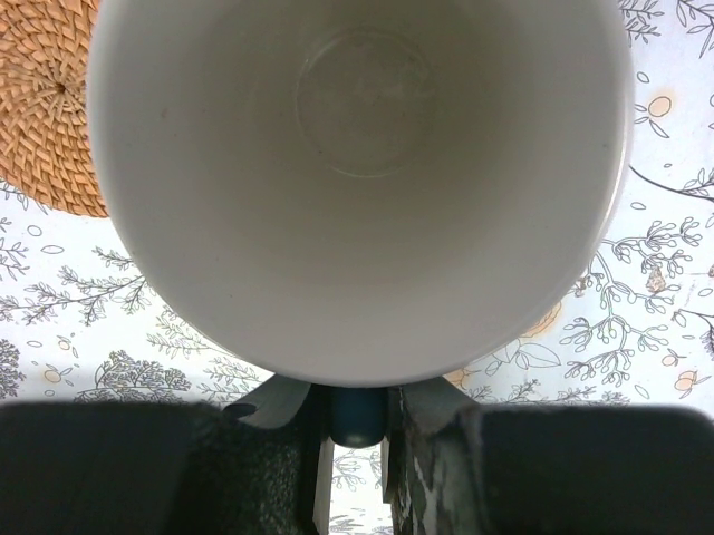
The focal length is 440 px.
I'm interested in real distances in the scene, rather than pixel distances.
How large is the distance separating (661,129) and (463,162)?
0.399 ft

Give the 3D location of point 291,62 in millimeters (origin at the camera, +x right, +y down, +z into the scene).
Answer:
(-20, -62, 128)

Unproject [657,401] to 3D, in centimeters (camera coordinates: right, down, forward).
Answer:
(16.6, 7.2, 24.2)

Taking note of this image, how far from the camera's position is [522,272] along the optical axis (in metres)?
0.079

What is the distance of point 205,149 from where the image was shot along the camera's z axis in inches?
3.63

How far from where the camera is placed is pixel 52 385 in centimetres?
24.9

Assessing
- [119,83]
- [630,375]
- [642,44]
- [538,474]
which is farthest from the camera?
[630,375]

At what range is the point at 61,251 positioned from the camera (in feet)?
0.694

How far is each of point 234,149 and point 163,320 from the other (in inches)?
6.07

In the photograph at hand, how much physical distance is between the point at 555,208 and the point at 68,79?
19.0 cm

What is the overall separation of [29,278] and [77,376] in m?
0.063

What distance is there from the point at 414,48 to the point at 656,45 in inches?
4.02

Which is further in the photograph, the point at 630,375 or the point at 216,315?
the point at 630,375

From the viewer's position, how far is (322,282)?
0.095 metres

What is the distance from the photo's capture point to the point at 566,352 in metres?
0.229

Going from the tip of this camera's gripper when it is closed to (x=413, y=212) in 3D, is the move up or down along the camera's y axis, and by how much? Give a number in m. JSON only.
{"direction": "up", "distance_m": 0.035}

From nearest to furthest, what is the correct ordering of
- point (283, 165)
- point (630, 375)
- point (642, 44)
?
point (283, 165) < point (642, 44) < point (630, 375)

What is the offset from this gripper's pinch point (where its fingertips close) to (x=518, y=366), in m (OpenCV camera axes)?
(0.085, 0.032, 0.084)

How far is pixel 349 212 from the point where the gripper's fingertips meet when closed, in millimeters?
43

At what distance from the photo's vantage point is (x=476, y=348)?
0.077 meters

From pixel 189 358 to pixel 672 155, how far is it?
0.252m

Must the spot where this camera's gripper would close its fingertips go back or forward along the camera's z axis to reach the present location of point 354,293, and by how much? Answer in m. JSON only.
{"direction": "back", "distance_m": 0.056}

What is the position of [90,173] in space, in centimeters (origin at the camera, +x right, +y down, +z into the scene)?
(-11.8, -4.3, 18.9)

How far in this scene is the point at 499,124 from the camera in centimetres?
9.8

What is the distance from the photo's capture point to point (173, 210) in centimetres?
8.2

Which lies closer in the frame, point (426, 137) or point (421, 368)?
point (421, 368)
